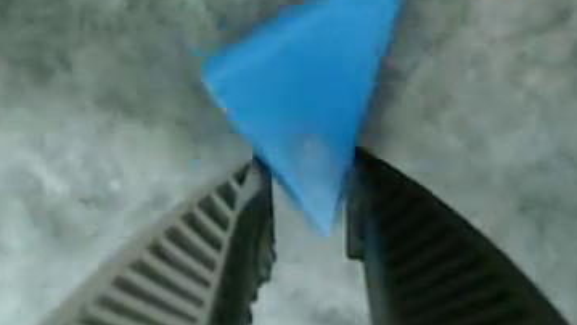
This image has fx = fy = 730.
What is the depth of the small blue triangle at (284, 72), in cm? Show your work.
Real size ≈ 2.4 cm
Edges: (215, 52), (371, 97)
Size in the image = √((371 − 215)² + (97 − 52)²) = 162 px
Depth = focal length × real size ÷ size in the image = 730 × 2.4 ÷ 162 = 10.8 cm
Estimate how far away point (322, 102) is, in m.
0.109
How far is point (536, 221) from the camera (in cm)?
12.8
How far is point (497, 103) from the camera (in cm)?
11.7
